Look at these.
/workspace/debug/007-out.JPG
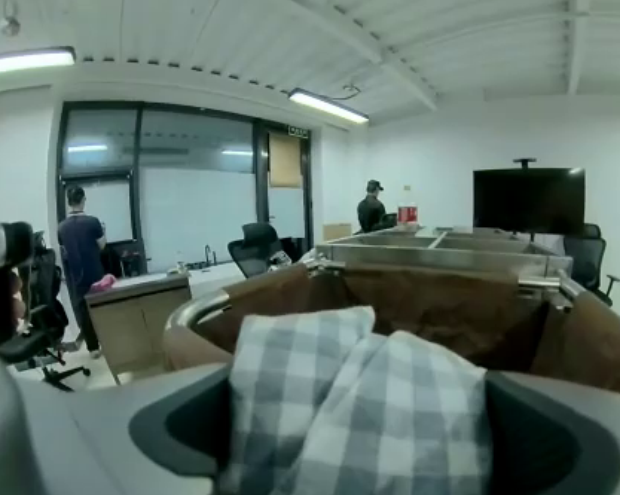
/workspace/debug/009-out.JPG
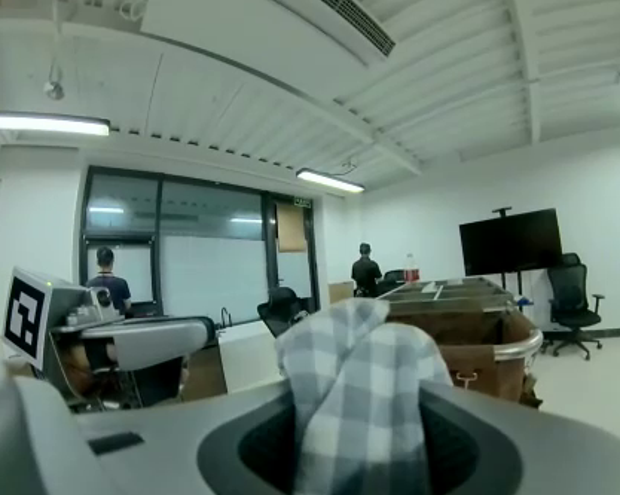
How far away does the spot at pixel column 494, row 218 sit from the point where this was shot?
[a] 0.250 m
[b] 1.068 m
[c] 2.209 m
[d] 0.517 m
c
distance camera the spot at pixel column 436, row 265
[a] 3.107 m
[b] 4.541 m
a
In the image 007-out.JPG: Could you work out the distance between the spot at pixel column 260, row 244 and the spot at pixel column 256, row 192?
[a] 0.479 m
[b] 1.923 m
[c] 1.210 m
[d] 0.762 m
b
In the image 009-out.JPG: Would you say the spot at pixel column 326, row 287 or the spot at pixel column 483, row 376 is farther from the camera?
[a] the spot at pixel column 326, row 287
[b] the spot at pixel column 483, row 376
a
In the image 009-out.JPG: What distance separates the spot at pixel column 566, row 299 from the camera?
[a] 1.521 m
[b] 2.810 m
a
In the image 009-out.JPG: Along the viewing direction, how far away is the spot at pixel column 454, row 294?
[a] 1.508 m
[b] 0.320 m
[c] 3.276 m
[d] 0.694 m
d
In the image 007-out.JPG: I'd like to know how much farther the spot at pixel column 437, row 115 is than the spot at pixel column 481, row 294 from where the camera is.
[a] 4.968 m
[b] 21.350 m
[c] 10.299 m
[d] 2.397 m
d
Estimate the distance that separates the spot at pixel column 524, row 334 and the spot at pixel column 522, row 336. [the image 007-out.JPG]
0.003 m
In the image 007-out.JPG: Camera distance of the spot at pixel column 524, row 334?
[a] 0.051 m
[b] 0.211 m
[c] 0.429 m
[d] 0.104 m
b
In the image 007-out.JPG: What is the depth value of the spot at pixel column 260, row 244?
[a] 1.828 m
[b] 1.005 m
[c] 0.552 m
a
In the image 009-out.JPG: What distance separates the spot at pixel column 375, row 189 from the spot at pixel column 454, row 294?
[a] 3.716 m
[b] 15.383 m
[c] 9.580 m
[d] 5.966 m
a
